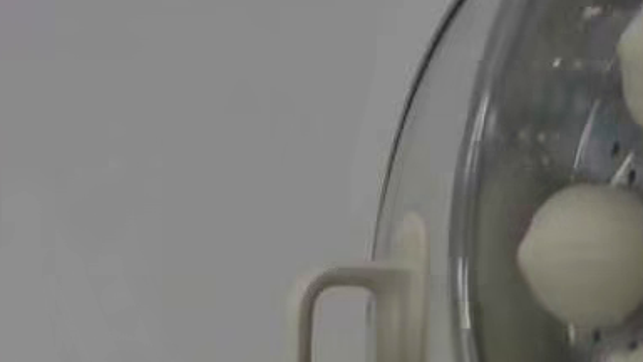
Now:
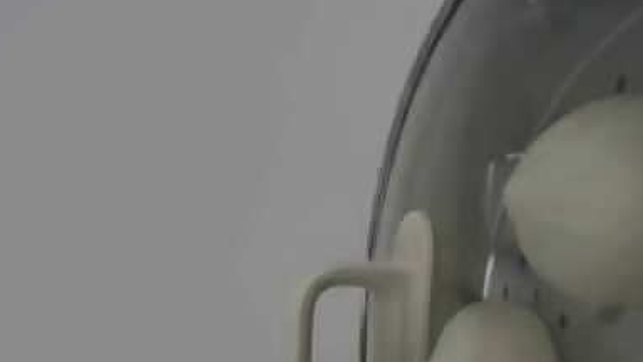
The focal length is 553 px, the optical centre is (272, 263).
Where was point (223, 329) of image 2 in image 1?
[294, 260]
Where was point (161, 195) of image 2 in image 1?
[239, 129]
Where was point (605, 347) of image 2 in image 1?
out of view
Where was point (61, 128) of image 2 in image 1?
[146, 64]
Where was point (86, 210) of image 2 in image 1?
[167, 143]
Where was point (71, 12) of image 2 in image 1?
out of view
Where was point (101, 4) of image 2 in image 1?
out of view
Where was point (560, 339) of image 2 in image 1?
out of view
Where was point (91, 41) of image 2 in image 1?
out of view
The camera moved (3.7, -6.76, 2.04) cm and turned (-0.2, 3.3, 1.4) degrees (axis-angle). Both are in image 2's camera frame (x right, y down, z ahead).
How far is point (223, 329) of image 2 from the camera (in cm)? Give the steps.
In image 1: (294, 260)
Lens distortion: small
Without the rotation = (294, 260) rotated by (0.2, -3.3, -1.4) degrees = (262, 258)
Parallax in y = 258 - 329 = -71 px
Pixels from centre = 258 - 263 = -5 px
Depth = (focal length * move down - pixels from centre * move ahead) / parallax = (553 * (-6.76) - (-5) * 2.04) / (-71) = (-3738.28 - (-10.2)) / (-71) = -3728.08 / (-71) = 52.5 cm
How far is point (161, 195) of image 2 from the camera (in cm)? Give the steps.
In image 1: (239, 129)
Lens distortion: small
Without the rotation = (239, 129) rotated by (0.2, -3.3, -1.4) degrees = (204, 127)
Parallax in y = 127 - 195 = -68 px
Pixels from centre = 127 - 263 = -136 px
Depth = (focal length * move down - pixels from centre * move ahead) / parallax = (553 * (-6.76) - (-136) * 2.04) / (-68) = (-3738.28 - (-277.44)) / (-68) = -3460.84 / (-68) = 50.9 cm
